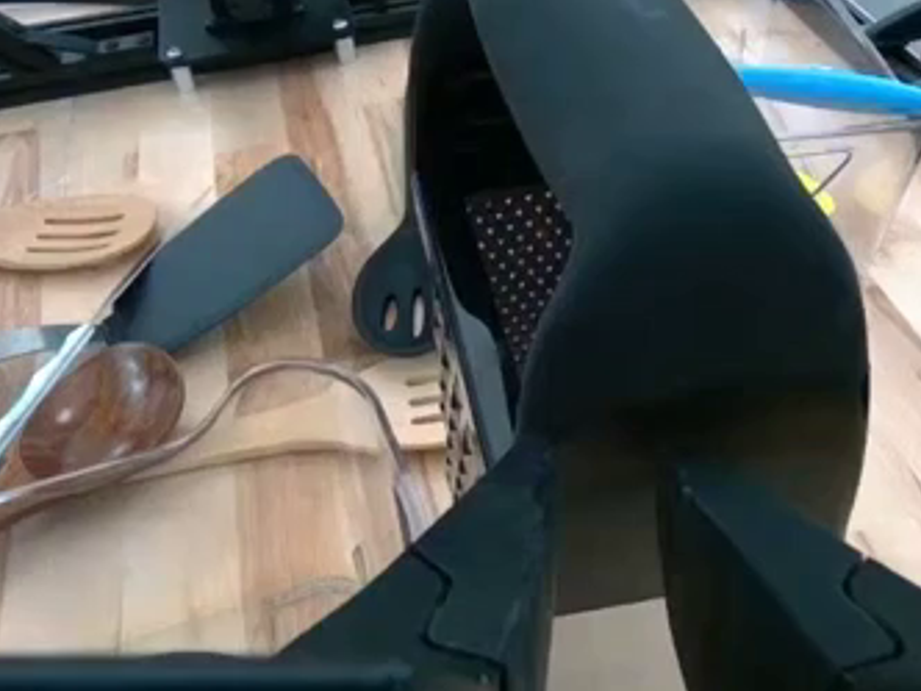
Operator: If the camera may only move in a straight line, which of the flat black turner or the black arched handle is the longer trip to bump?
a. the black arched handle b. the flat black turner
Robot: b
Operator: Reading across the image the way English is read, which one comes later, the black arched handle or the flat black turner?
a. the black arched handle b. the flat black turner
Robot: a
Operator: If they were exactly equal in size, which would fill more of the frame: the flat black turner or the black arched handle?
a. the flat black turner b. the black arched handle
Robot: b
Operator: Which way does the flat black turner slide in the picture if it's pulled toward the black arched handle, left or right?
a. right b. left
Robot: a
